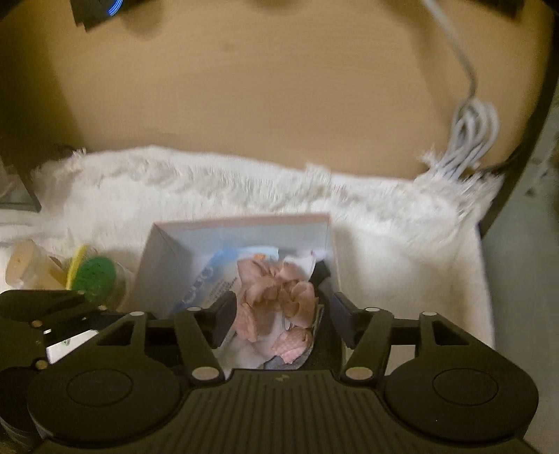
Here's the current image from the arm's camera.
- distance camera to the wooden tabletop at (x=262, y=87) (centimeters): 23.9
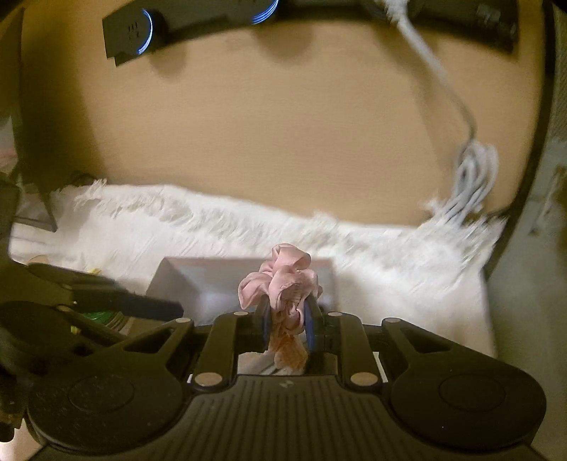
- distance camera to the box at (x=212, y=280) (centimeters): 29.4
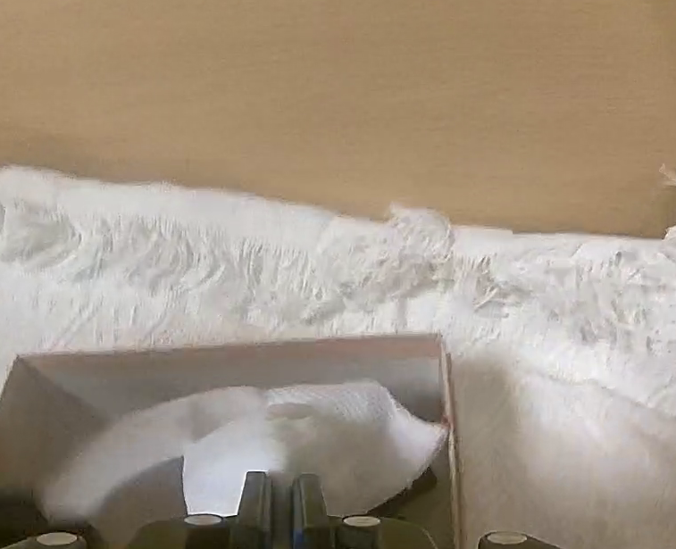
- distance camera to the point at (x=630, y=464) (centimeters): 24.4
